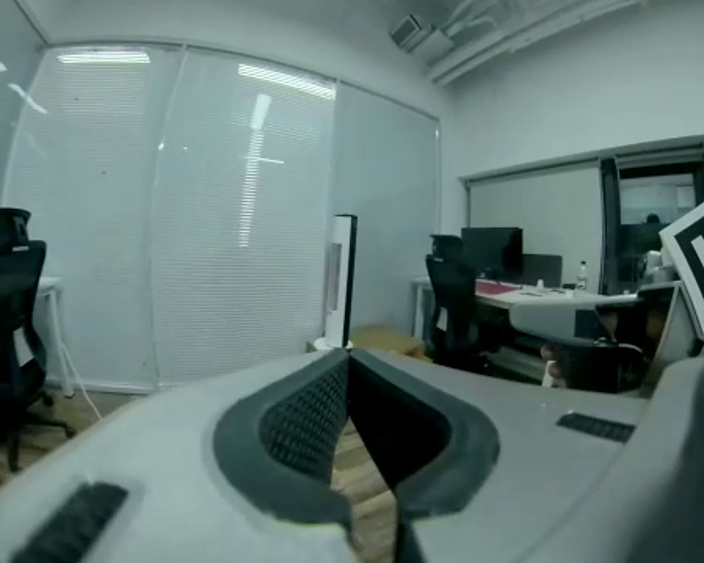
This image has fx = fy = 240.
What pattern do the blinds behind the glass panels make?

They make a pattern of thin, closely spaced horizontal lines.

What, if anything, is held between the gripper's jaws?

Nothing

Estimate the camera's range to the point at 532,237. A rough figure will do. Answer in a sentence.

Along the camera's viewing axis, the point at 532,237 is 1.8 m out.

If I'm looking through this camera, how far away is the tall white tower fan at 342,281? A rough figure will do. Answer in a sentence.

Relative to the camera, the tall white tower fan at 342,281 sits at a depth of 1.4 m.

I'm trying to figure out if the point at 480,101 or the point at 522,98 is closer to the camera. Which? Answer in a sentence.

Comparing how far the point at 480,101 and the point at 522,98 are from the camera, the nearer is the point at 522,98.

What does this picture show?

A wide-angle view from a gripper in an office, with its jaws in the foreground and desks, black chairs, monitors and glass partitions with blinds beyond.

